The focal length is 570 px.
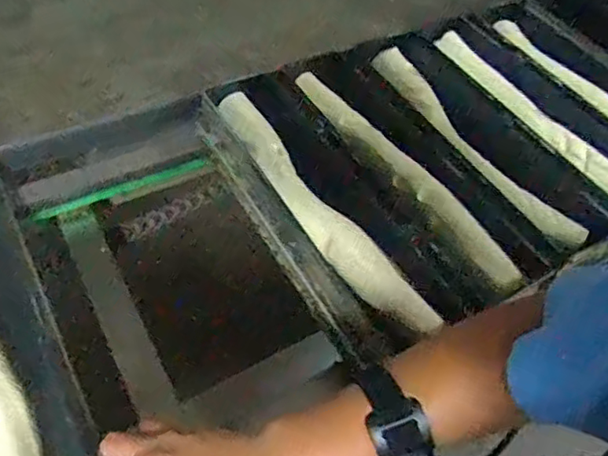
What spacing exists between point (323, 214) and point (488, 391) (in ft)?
0.858

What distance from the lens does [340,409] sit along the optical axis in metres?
0.375

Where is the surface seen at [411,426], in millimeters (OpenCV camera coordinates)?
(66, 121, 366)

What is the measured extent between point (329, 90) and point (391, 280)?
0.904 ft

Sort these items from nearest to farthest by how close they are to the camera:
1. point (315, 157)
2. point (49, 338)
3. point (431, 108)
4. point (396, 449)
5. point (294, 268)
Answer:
point (396, 449) < point (49, 338) < point (294, 268) < point (315, 157) < point (431, 108)

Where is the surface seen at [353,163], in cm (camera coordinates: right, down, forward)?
(5.5, -7.2, 63.5)

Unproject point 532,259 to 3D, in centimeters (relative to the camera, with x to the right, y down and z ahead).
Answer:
(23.2, 3.0, 59.7)

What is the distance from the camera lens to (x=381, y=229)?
601mm

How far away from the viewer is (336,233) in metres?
0.590

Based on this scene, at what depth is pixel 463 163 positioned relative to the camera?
0.653 m

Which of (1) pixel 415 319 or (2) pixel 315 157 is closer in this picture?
(1) pixel 415 319

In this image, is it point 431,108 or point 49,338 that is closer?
point 49,338

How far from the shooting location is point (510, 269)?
0.590 meters

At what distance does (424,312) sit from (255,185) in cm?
21.4

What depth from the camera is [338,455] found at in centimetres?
36.2

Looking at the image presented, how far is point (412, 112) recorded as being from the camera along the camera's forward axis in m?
0.700

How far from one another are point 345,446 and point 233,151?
365 mm

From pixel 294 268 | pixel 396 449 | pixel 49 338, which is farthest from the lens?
pixel 294 268

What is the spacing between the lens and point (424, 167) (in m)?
0.655

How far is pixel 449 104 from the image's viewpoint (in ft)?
2.372

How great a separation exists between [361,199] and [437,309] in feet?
0.460

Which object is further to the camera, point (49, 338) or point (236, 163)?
point (236, 163)

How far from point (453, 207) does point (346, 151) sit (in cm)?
13.1
